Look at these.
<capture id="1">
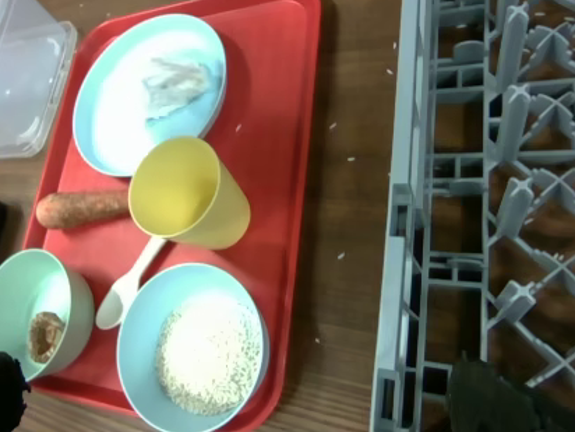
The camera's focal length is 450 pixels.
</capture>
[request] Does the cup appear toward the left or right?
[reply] left
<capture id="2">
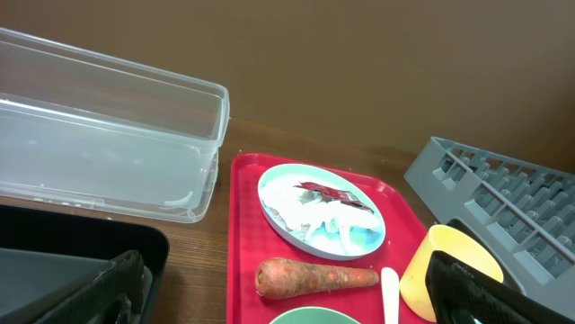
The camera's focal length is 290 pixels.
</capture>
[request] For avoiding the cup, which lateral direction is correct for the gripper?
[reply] left
